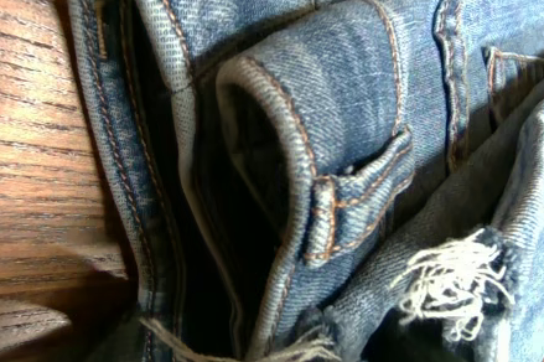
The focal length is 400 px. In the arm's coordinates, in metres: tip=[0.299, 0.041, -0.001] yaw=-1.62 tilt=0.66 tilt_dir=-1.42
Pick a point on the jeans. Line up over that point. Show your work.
Jeans: at (322, 143)
Spot straight below the gripper: (252, 322)
Error right in the image ≈ 0.003 m
Error up in the image ≈ 0.046 m
Image right, in the arm's axes = (cos(yaw), sin(yaw)) = (cos(-1.62), sin(-1.62)) = (-0.049, -0.999)
Image up, in the arm's axes = (-sin(yaw), cos(yaw)) = (0.999, -0.049)
Move = error right · image right + error up · image up = 0.003 · (-0.049, -0.999) + 0.046 · (0.999, -0.049) = (0.046, -0.005) m
Goal = tip + move = (0.299, 0.041) + (0.046, -0.005) = (0.345, 0.036) m
Distance to move = √(0.046² + (-0.005)²) = 0.046 m
Lined up before moving (within 0.02 m)? 0.046 ≥ 0.02, so no
